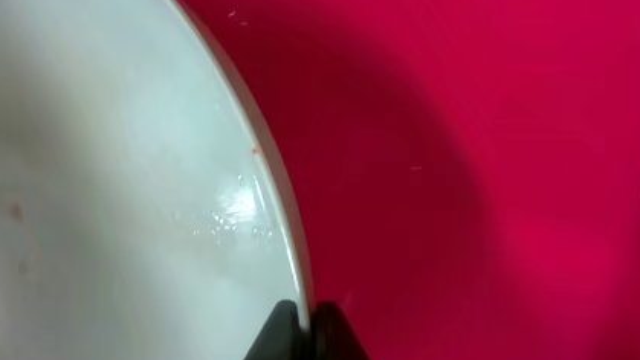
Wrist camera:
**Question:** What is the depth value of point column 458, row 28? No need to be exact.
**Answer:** Point column 458, row 28 lies at roughly 131 mm from the camera.

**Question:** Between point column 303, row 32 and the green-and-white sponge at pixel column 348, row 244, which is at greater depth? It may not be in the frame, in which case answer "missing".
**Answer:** missing

